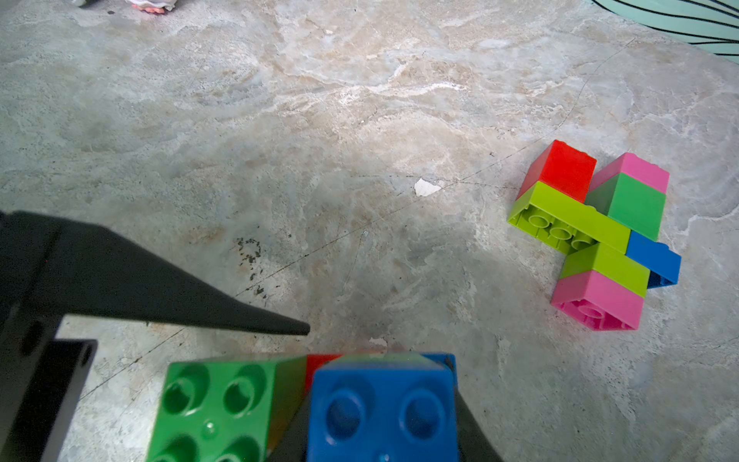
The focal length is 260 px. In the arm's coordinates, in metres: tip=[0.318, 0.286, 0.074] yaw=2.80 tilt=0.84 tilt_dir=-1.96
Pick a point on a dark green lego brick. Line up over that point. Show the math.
Dark green lego brick: pixel (624, 199)
Going straight down, the gripper lands at: (377, 376)
Gap right in the picture: about 0.179 m
Gap up in the picture: about 0.100 m
Picture right, in the arm's axes = (cos(yaw), sin(yaw)) = (cos(2.80), sin(2.80)) = (-0.942, 0.335)
Picture up, in the arm's axes = (-sin(yaw), cos(yaw)) = (-0.335, -0.942)
Move = gap right * picture right + gap up * picture up = 0.179 * (-0.942, 0.335) + 0.100 * (-0.335, -0.942) = (-0.202, -0.034) m
Goal = tip + move = (0.318, 0.286) + (-0.202, -0.034) = (0.116, 0.252) m
Length of the move = sqrt((-0.202)^2 + (-0.034)^2) = 0.205 m
Lined up already (within 0.02 m)? 0.205 >= 0.02, so no
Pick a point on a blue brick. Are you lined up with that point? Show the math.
Blue brick: pixel (647, 252)
Going straight down, the gripper lands at: (377, 376)
Gap right in the picture: about 0.180 m
Gap up in the picture: about 0.063 m
Picture right, in the arm's axes = (cos(yaw), sin(yaw)) = (cos(2.80), sin(2.80)) = (-0.942, 0.335)
Picture up, in the arm's axes = (-sin(yaw), cos(yaw)) = (-0.335, -0.942)
Move = gap right * picture right + gap up * picture up = 0.180 * (-0.942, 0.335) + 0.063 * (-0.335, -0.942) = (-0.191, 0.001) m
Goal = tip + move = (0.318, 0.286) + (-0.191, 0.001) = (0.127, 0.287) m
Length of the move = sqrt((-0.191)^2 + 0.001^2) = 0.191 m
Lined up (within 0.02 m)? 0.191 >= 0.02, so no
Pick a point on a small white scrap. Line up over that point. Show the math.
Small white scrap: pixel (424, 188)
Going straight down, the gripper lands at: (377, 376)
Gap right in the picture: about 0.043 m
Gap up in the picture: about 0.119 m
Picture right, in the arm's axes = (cos(yaw), sin(yaw)) = (cos(2.80), sin(2.80)) = (-0.942, 0.335)
Picture up, in the arm's axes = (-sin(yaw), cos(yaw)) = (-0.335, -0.942)
Move = gap right * picture right + gap up * picture up = 0.043 * (-0.942, 0.335) + 0.119 * (-0.335, -0.942) = (-0.080, -0.098) m
Goal = tip + move = (0.318, 0.286) + (-0.080, -0.098) = (0.238, 0.188) m
Length of the move = sqrt((-0.080)^2 + (-0.098)^2) = 0.127 m
Lined up already (within 0.02 m)? 0.127 >= 0.02, so no
